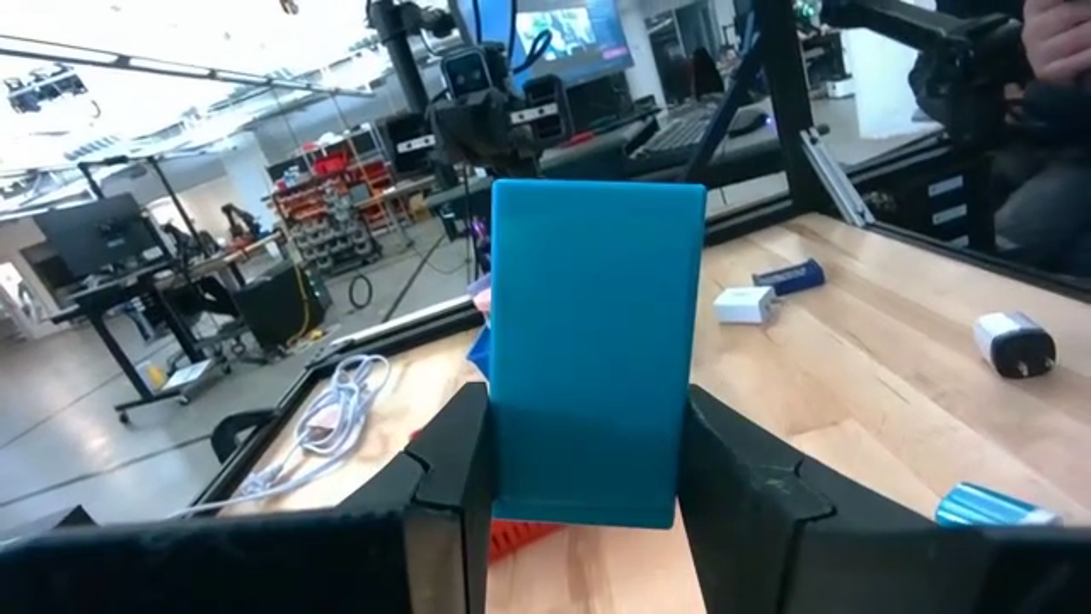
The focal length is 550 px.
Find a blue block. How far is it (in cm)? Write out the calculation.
Pixel: (597, 241)
Edges: (586, 523), (599, 182)
Span in the image = √((599 − 586)² + (523 − 182)²) = 341 px
Actual span ≈ 5.7 cm
Depth = focal length × actual span / span in the image = 550 × 5.7 / 341 = 9.2 cm
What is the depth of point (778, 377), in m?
0.414
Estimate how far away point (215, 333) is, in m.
4.276
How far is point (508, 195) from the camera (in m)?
0.087
